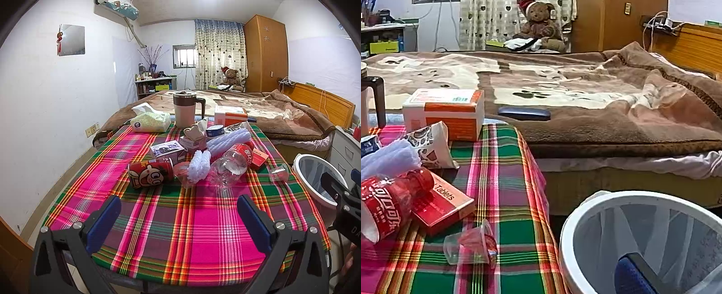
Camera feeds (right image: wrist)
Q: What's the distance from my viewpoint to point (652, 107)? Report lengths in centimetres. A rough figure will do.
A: Looks like 109 cm.
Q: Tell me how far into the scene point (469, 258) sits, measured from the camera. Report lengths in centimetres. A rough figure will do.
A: Looks like 25 cm.
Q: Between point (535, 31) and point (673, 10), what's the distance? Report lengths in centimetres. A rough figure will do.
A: Straight line: 121 cm.
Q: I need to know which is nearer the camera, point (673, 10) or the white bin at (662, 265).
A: The white bin at (662, 265) is closer.
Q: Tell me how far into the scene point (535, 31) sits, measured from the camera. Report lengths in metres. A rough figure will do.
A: 2.64 m.
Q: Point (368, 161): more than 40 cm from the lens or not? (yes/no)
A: No.
